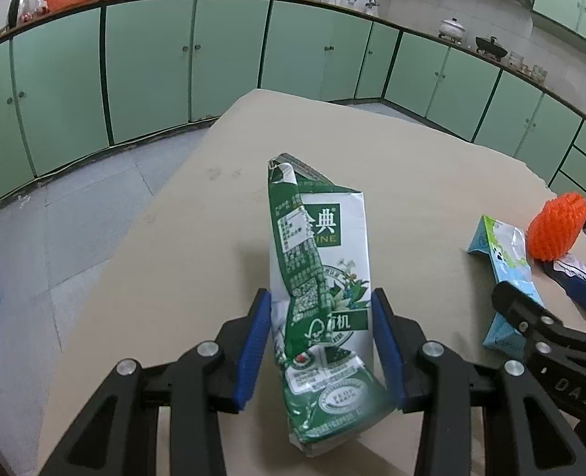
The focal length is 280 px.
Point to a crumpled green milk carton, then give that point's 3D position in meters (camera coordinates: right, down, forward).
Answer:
(319, 295), at (0.010, 0.022, 0.106)

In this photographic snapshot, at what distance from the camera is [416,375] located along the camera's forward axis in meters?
0.07

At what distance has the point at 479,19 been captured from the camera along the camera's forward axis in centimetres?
157.9

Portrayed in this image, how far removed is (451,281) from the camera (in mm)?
184

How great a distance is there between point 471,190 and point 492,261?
16.8cm

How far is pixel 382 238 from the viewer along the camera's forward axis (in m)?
0.21

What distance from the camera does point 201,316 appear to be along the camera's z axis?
0.15 meters

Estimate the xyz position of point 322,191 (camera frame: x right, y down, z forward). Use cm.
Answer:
(1.4, -2.3, 13.6)

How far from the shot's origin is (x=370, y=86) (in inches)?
82.85

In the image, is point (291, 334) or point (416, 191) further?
point (416, 191)

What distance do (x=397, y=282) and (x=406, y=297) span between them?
0.01 meters

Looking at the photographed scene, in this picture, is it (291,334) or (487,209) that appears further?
(487,209)

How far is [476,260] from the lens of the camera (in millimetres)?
202

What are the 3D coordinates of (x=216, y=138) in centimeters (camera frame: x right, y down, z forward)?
(-8.7, -10.9, 29.3)

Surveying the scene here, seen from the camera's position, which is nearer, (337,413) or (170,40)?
(337,413)

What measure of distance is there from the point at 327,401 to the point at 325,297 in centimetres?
3.9

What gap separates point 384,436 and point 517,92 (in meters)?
2.31

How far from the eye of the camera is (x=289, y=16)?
1.23m
